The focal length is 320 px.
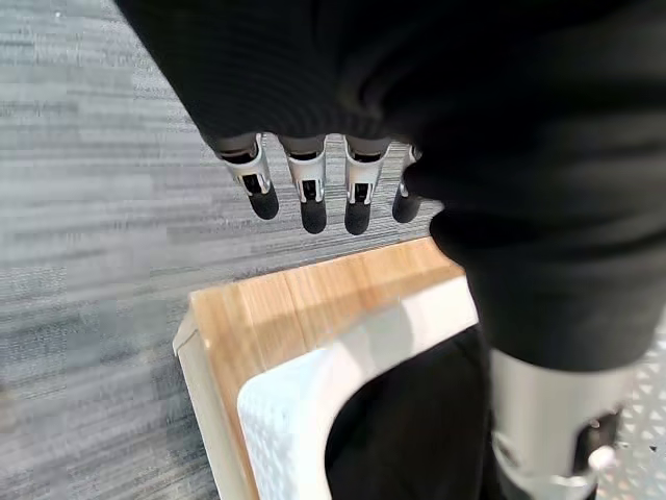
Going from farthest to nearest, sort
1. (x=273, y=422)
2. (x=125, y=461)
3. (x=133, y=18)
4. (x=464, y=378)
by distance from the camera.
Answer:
(x=125, y=461) → (x=464, y=378) → (x=273, y=422) → (x=133, y=18)

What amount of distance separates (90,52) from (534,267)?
812 mm

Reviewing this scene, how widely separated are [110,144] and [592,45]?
2.313 ft

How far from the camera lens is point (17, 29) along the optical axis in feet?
1.747

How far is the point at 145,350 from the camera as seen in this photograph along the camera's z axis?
0.521 m

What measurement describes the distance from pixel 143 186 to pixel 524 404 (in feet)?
2.165

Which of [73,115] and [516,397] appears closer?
[516,397]

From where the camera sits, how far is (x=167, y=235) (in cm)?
57.4

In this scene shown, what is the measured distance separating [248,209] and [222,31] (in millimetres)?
621

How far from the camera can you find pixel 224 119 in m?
0.080

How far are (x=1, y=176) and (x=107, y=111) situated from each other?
0.630 feet

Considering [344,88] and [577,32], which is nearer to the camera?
[577,32]

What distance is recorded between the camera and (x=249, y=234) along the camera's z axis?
641mm

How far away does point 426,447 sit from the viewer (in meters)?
0.141

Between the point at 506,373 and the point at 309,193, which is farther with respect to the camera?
the point at 309,193

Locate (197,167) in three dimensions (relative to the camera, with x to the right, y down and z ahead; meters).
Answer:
(-0.271, -0.197, 0.623)

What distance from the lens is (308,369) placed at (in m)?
0.129

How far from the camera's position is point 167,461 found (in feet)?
1.652

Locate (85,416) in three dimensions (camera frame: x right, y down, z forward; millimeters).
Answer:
(-367, 211, 472)

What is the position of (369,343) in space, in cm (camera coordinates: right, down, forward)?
(1.2, 3.0, 13.3)

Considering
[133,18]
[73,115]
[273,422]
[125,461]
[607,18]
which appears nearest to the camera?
[607,18]

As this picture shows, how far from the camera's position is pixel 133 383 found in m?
0.505
